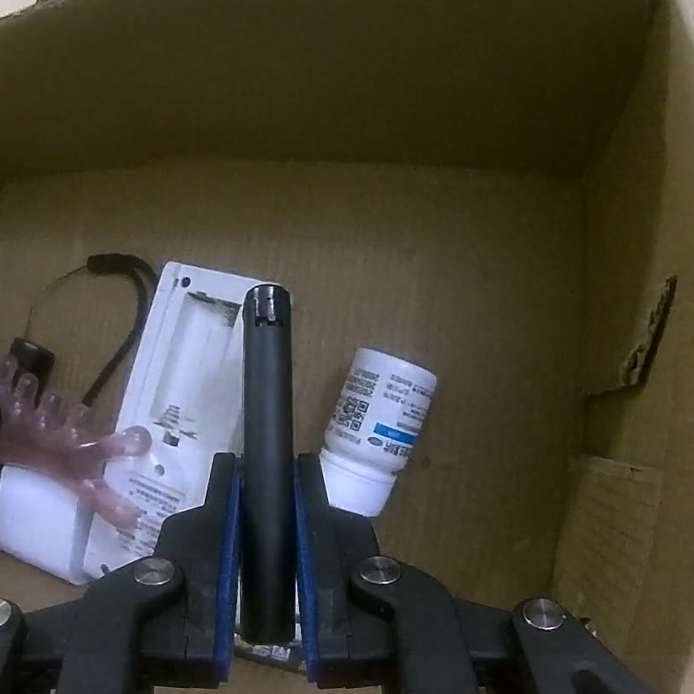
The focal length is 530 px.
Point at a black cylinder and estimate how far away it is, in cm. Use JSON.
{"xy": [267, 419], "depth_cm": 11.5}
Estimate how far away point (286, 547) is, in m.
0.10
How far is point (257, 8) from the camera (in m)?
0.11
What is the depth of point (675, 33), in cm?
6.9
